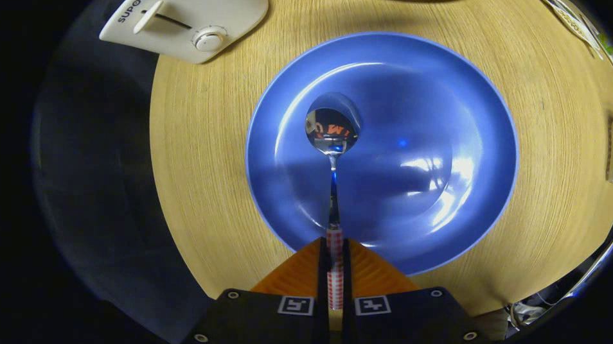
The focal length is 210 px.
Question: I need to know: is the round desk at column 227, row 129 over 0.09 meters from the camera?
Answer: Yes

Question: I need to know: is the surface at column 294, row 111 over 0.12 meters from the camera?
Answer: Yes

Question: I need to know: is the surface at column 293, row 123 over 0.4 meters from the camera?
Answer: No

